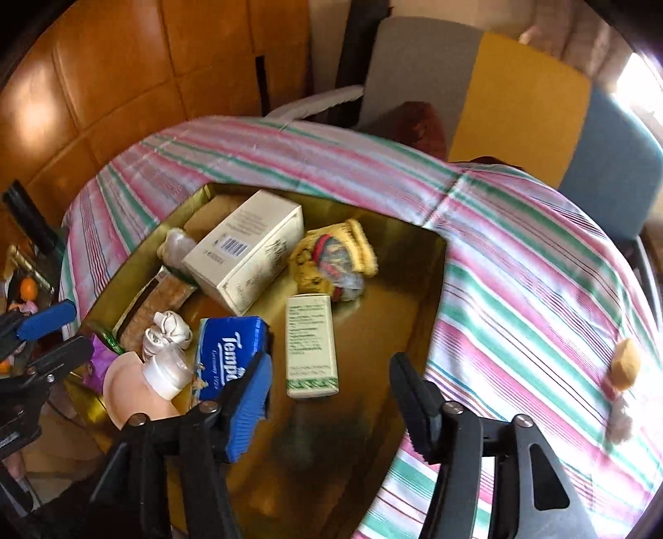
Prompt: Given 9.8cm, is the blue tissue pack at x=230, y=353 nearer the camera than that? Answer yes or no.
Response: No

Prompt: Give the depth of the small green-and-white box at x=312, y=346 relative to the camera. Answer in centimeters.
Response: 16.2cm

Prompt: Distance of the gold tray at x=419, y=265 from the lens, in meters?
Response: 0.227m

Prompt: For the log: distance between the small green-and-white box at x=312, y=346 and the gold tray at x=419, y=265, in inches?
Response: 5.1in

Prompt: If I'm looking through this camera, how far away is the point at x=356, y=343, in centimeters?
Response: 20.2cm

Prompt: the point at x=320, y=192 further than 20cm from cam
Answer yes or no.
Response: Yes

